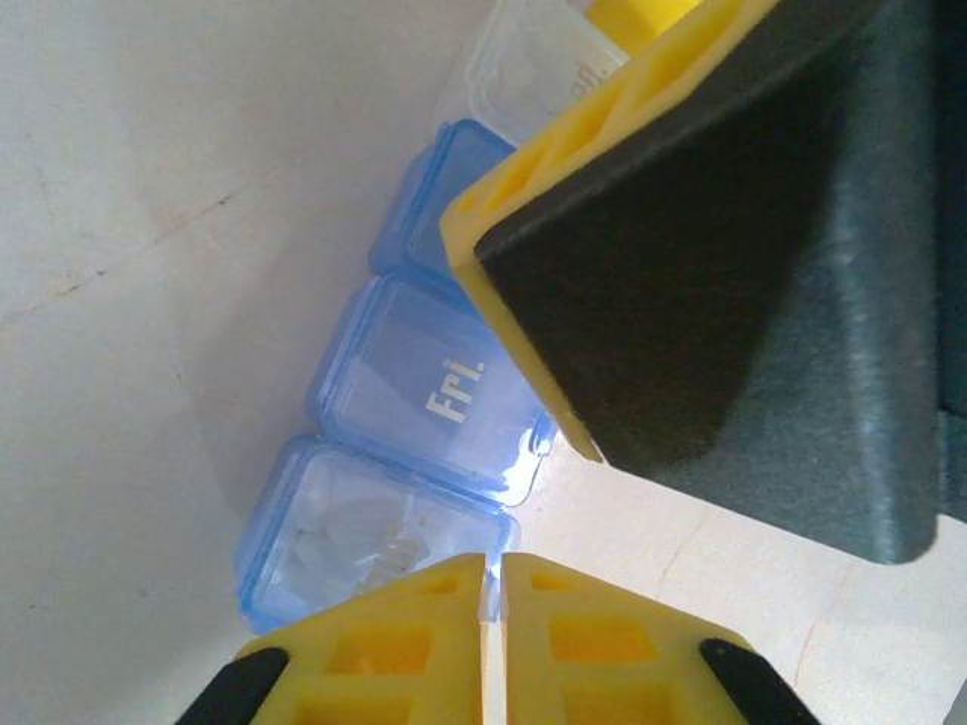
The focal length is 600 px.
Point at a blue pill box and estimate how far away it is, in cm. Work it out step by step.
Location: (417, 385)
Edge pixels: (334, 338), (552, 439)
Span in pixels = sqrt((552 - 334)^2 + (439 - 338)^2) = 240 px
Actual span: about 4.1 cm
Depth = focal length * actual span / span in pixels = 600 * 4.1 / 240 = 10.2 cm
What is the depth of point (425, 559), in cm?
10.3
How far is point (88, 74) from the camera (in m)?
0.09
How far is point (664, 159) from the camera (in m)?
0.04
